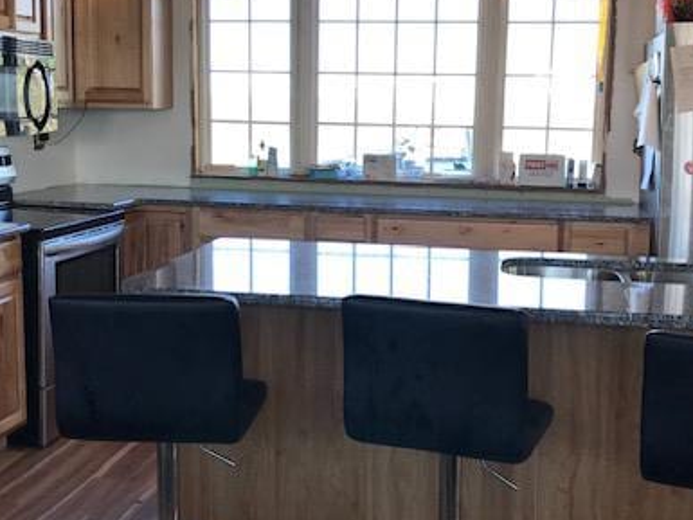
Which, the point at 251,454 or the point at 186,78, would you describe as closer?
the point at 251,454

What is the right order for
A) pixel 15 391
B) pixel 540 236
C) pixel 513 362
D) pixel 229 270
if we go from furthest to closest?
pixel 540 236 → pixel 15 391 → pixel 229 270 → pixel 513 362

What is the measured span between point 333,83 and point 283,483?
2966 millimetres

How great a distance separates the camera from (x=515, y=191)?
17.0ft

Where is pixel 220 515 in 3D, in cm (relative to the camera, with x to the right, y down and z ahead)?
(-37, 76, 296)

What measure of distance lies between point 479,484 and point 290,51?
3.24 metres

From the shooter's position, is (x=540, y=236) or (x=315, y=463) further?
(x=540, y=236)

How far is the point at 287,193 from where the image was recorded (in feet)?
17.6

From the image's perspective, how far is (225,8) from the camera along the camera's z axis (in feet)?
17.8

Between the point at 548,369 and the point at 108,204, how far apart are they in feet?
8.79

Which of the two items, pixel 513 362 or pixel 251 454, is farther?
pixel 251 454

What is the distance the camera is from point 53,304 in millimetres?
2310

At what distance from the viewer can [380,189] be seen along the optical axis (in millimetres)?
5301

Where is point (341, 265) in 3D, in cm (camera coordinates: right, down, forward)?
(-2, 2, 294)

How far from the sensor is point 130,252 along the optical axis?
498 cm

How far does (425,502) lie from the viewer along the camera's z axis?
2.81 meters

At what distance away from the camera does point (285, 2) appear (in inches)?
211

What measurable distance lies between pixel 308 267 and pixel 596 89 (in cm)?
275

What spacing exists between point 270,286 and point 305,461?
578mm

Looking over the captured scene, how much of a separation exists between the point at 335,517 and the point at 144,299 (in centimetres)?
99

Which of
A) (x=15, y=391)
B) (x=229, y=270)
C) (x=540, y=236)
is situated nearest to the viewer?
(x=229, y=270)

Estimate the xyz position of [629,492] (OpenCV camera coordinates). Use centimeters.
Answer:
(77, 63, 267)

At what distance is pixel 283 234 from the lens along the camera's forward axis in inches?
193
